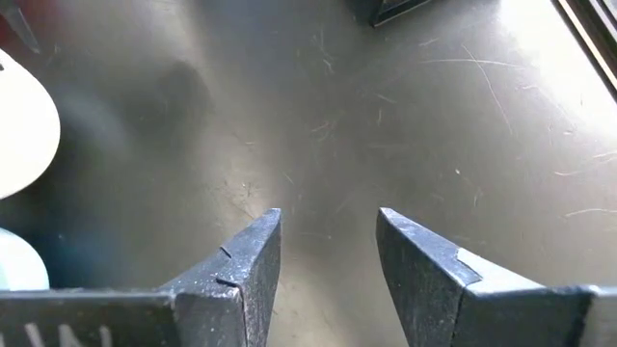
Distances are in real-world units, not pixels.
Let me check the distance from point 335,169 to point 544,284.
23.2 centimetres

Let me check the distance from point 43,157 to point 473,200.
42.2 centimetres

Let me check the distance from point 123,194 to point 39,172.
7.3 centimetres

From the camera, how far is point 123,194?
32.2 centimetres

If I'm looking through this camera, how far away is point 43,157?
29.6 centimetres

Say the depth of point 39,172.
29.2 centimetres

